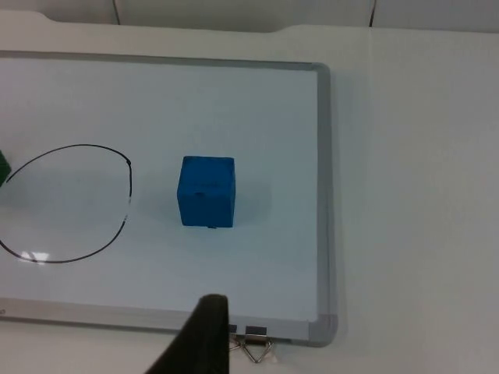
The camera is 14.9 inches above the tabletop.
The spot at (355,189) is 0.0 inches above the tabletop.
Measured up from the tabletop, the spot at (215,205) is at 1.7 inches.
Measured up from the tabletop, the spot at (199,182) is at 2.4 inches.
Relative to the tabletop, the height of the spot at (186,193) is 2.3 inches.
